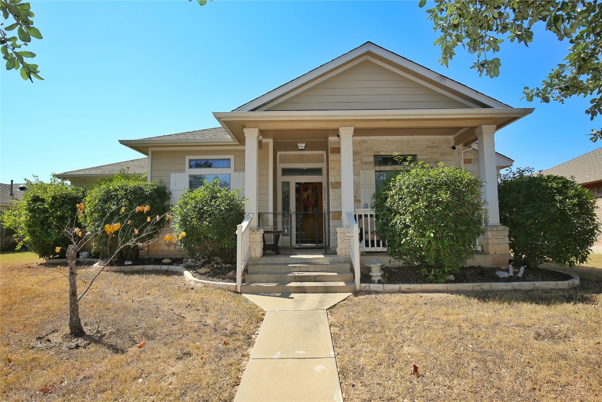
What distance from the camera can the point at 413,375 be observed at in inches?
114

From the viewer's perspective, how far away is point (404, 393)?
262 cm

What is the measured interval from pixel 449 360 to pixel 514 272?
454 centimetres

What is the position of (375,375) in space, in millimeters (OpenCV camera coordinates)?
(680, 1591, 2898)

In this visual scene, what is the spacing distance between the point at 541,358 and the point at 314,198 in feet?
24.5

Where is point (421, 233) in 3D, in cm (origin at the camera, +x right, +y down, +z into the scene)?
(219, 58, 575)

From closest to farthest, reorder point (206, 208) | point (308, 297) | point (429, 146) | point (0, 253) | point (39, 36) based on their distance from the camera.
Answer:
point (39, 36) → point (308, 297) → point (206, 208) → point (429, 146) → point (0, 253)

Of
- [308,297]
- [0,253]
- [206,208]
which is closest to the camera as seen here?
[308,297]

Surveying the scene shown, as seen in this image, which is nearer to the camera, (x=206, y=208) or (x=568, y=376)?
(x=568, y=376)

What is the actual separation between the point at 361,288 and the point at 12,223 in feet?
33.8

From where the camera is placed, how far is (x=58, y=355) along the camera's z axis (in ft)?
10.6

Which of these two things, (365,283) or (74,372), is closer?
(74,372)

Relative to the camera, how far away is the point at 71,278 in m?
3.75

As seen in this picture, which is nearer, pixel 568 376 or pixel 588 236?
pixel 568 376

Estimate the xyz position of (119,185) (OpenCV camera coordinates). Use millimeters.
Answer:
(-4656, -396, 8164)

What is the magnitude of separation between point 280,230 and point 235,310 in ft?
15.3

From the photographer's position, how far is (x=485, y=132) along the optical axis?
7430 mm

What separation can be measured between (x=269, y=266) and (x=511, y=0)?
219 inches

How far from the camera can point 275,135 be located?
8508 millimetres

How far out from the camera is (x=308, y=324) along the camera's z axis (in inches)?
166

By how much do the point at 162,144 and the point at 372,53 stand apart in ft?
20.6

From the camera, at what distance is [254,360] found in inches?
129

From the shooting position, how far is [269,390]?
8.96ft
